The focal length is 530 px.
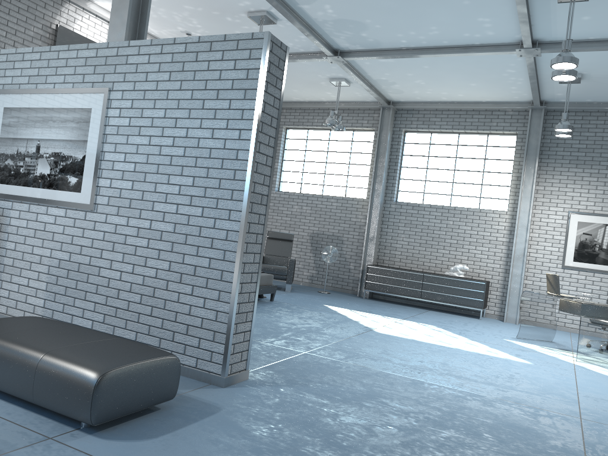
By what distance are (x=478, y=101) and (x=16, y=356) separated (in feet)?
29.7

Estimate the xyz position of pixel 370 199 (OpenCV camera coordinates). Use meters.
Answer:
(1.34, -0.58, 10.66)

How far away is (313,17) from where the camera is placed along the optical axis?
276 inches

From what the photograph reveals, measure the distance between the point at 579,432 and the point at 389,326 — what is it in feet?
12.1

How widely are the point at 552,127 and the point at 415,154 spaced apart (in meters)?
2.56

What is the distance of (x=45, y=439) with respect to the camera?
2.51 metres

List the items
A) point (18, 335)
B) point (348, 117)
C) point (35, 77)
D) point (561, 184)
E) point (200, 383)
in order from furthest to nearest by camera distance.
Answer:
1. point (348, 117)
2. point (561, 184)
3. point (35, 77)
4. point (200, 383)
5. point (18, 335)

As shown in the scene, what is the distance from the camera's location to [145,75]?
13.6 feet

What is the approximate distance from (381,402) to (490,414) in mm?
807

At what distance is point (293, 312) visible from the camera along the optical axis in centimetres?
751

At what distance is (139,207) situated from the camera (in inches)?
161

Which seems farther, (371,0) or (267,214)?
(371,0)

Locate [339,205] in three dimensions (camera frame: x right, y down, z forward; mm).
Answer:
(768, -476, 11261)

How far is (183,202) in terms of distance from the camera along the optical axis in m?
3.91

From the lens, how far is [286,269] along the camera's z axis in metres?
9.86

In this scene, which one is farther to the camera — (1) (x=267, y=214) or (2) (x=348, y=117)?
(2) (x=348, y=117)

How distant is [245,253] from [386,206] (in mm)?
7419

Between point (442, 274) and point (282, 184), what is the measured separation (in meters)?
4.22

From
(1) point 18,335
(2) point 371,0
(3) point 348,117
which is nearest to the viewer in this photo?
(1) point 18,335

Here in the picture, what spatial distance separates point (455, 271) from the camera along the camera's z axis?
9.84m

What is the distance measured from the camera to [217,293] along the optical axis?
3727 millimetres

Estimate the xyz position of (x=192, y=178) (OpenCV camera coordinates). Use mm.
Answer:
(-826, -366, 3888)
